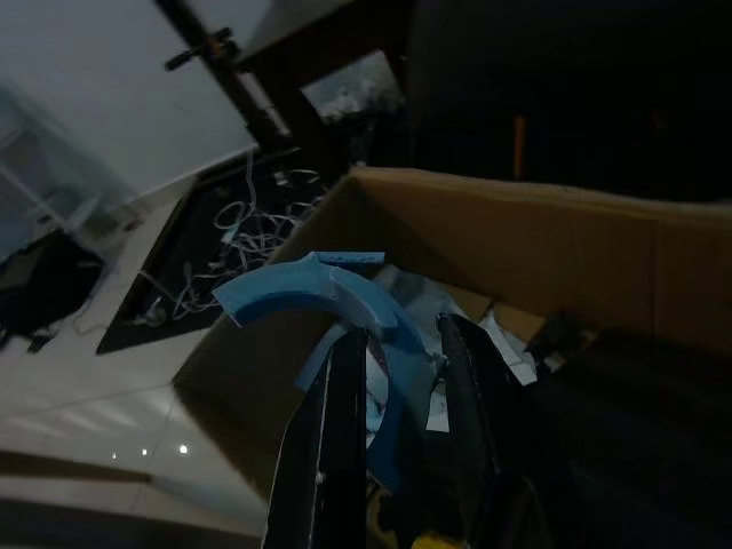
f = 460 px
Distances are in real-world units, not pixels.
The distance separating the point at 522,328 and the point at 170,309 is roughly 137.8cm.
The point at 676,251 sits 29.7cm from the camera.
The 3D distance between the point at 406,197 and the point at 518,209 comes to 12.3cm.
